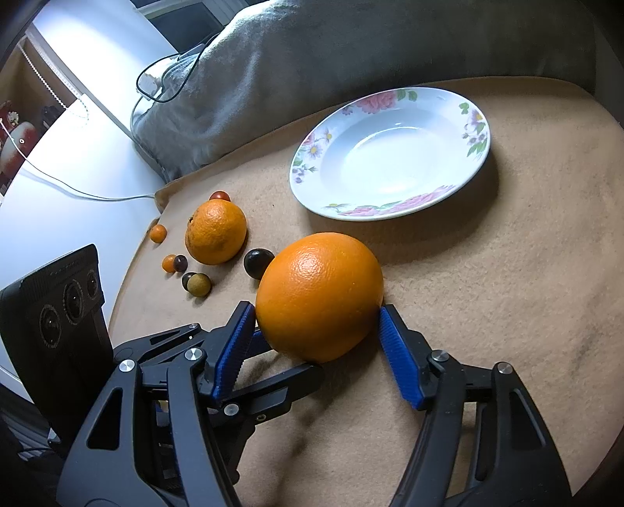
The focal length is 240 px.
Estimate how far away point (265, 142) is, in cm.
33.5
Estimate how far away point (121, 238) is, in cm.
40.3
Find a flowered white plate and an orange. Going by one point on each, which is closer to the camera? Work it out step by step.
Flowered white plate: at (393, 152), depth ≈ 19.8 cm
Orange: at (319, 296), depth ≈ 10.3 cm
Comparison: 10.3 < 19.8
Closer to the camera: orange
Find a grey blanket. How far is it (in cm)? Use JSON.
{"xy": [284, 60], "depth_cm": 21.7}
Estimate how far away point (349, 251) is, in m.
0.115
